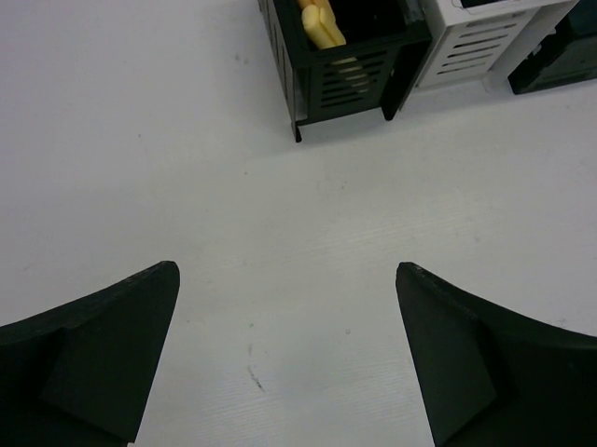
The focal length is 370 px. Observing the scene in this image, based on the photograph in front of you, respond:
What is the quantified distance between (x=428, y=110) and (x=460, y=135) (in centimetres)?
4.3

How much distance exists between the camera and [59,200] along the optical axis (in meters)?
0.378

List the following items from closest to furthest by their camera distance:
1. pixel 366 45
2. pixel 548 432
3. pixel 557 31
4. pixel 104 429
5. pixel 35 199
pixel 548 432 → pixel 104 429 → pixel 366 45 → pixel 557 31 → pixel 35 199

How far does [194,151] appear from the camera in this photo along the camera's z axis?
386mm

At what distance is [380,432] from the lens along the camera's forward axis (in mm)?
331

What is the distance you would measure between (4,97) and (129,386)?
448mm

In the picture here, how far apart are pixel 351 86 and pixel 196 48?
20.0 centimetres

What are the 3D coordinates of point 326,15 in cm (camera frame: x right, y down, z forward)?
(2.0, -16.1, 27.3)

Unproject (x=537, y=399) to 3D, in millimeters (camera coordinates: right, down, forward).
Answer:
(41, 30, 62)

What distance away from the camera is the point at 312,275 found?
359 millimetres

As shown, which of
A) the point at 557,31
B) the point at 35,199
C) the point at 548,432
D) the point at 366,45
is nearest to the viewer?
the point at 548,432

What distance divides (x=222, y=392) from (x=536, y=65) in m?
0.436

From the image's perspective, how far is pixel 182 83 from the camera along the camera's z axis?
0.401 metres

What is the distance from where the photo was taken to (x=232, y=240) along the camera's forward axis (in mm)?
367

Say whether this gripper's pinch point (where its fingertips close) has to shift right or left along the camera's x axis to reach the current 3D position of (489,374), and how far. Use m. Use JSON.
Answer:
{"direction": "right", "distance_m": 0.046}

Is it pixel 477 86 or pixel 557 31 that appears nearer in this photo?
pixel 557 31

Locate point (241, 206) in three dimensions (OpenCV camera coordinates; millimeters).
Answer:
(-61, -23, 374)

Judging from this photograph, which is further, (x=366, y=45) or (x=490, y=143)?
(x=490, y=143)

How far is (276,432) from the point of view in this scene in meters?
0.333

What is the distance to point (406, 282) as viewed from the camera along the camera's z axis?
5.41 inches

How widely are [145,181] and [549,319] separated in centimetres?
42.7

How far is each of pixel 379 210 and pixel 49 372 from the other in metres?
0.328

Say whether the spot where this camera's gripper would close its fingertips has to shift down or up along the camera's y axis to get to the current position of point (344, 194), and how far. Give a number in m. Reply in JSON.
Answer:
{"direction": "up", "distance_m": 0.051}

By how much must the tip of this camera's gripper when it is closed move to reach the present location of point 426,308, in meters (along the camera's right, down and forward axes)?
(0.046, 0.009, -0.034)

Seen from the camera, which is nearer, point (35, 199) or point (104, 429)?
point (104, 429)

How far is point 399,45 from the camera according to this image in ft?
0.861

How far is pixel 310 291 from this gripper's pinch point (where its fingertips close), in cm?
21.3
